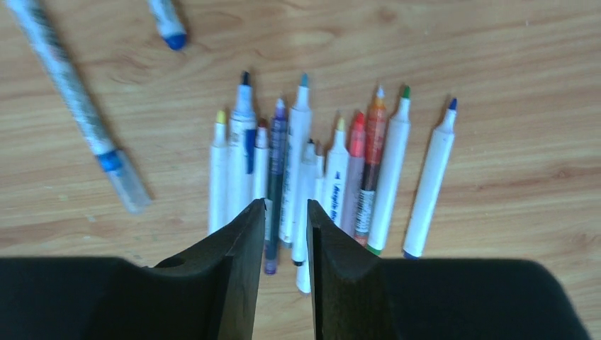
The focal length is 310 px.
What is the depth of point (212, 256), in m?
0.08
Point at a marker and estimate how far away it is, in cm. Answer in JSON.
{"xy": [443, 136], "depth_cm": 18.1}
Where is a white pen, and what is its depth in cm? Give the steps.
Location: (169, 27)
Edges: (156, 28), (178, 17)
Apparent span = √((178 − 156)² + (28 − 17)²) = 25 px
True span ≈ 1.2 cm
Distance from the camera = focal length × true span ÷ apparent span = 310 × 1.2 ÷ 25 = 14.9 cm
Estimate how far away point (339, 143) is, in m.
0.18
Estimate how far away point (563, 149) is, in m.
0.20
